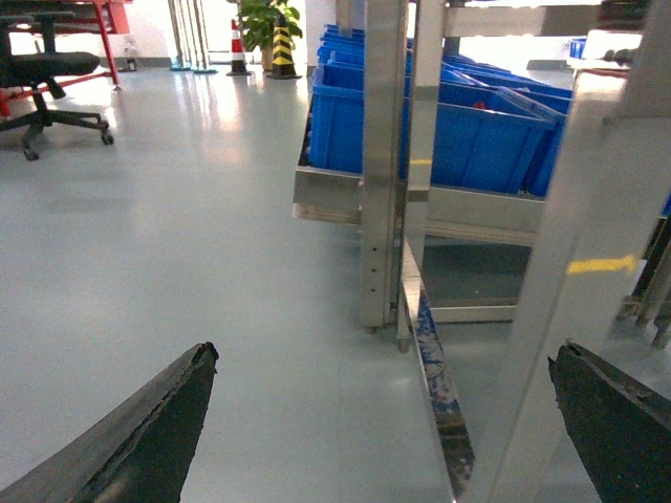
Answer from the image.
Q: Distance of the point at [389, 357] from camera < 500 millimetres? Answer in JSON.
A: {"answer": false}
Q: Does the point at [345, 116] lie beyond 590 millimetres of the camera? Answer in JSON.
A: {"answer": true}
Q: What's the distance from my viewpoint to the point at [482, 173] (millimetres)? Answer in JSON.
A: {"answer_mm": 873}
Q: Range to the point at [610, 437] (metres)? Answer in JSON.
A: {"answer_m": 0.081}
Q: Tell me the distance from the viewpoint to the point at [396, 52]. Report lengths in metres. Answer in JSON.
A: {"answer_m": 0.663}
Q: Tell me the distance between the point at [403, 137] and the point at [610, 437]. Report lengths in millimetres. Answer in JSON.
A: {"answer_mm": 737}
